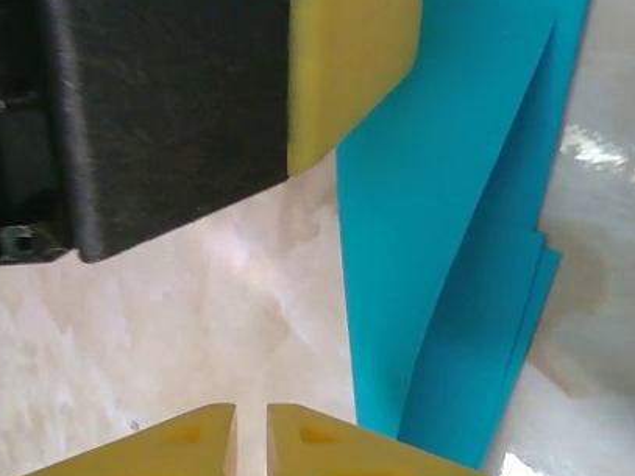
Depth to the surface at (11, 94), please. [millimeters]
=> around 74 mm
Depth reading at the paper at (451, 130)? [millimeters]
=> around 124 mm
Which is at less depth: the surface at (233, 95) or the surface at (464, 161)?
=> the surface at (233, 95)
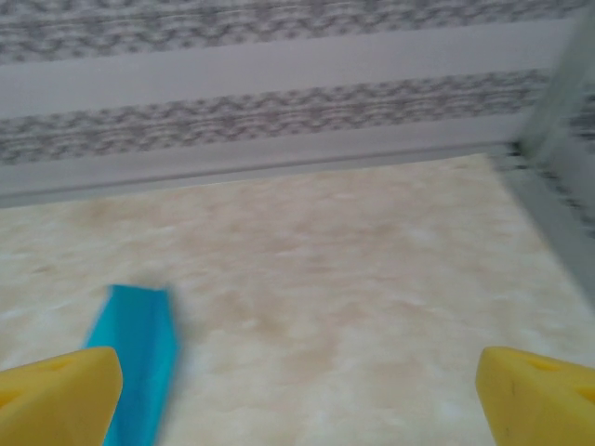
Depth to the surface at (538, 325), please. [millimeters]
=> around 376 mm
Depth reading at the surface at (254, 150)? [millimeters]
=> around 534 mm
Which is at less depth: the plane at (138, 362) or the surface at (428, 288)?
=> the plane at (138, 362)
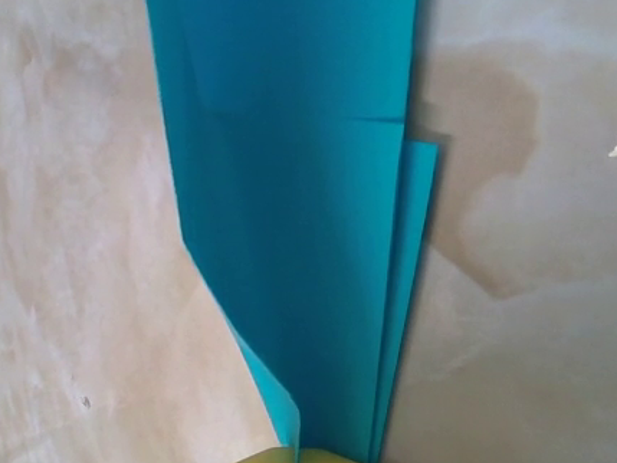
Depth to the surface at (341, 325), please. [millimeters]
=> around 84 mm
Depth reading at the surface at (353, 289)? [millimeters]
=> around 83 mm
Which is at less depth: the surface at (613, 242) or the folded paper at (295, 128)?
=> the surface at (613, 242)
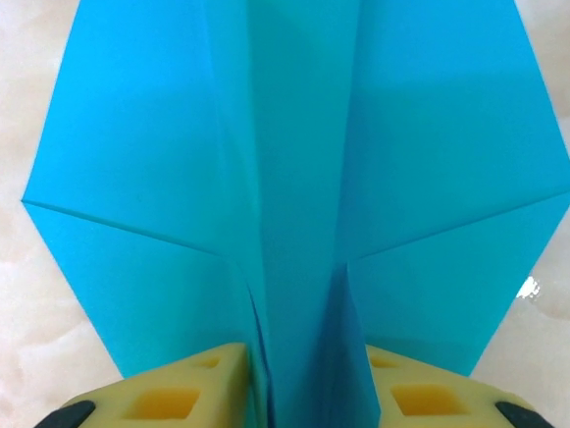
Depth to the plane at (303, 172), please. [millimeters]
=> around 87 mm
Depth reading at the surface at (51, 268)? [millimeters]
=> around 96 mm
